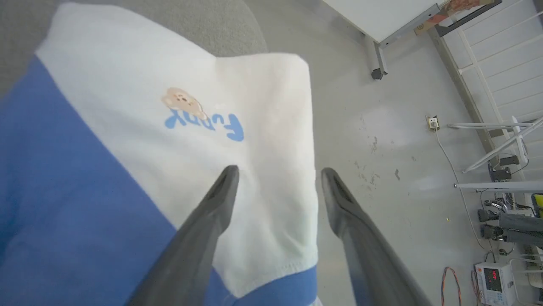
Looking at this photo, what's the depth of the spot at (379, 32)? Tell me briefly.
That's 994 millimeters.

Give me the depth of the spot at (382, 18). Tell me briefly.
Close to 930 millimeters.

How far from the camera would you say the spot at (367, 24) is? Tell me briefly.
Looks like 965 millimeters.

From this vantage point, how far off is the spot at (378, 11)? Tell me briefly.
About 904 millimeters.

I want to know how far the spot at (378, 11) is from the spot at (367, 24). Tell me briefly.
Roughly 68 millimeters in a straight line.

What is the true 3D distance from the spot at (382, 18) to the spot at (379, 32)? Tell me briefly.
Somewhere around 74 millimeters.

